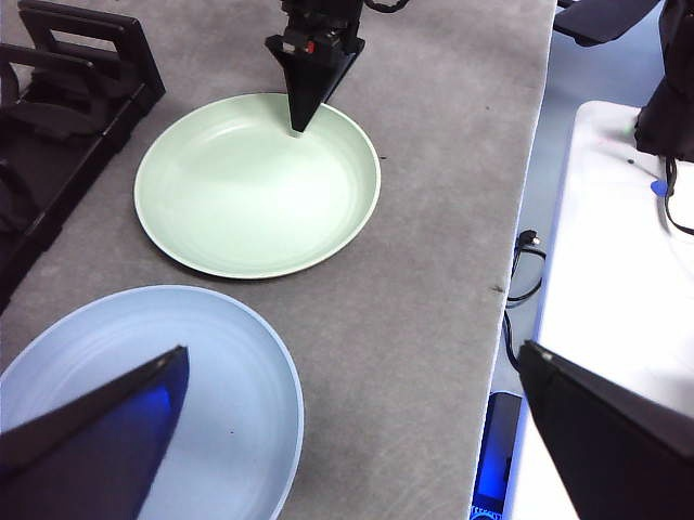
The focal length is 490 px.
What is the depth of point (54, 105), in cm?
44.9
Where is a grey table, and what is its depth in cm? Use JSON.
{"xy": [434, 216], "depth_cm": 41.7}
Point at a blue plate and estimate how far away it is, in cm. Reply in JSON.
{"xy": [234, 374], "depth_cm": 33.6}
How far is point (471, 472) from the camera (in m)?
0.31
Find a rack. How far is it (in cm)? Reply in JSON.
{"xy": [65, 98], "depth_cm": 46.0}
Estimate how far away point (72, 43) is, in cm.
46.5
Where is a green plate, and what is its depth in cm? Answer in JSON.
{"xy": [239, 196], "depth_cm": 42.2}
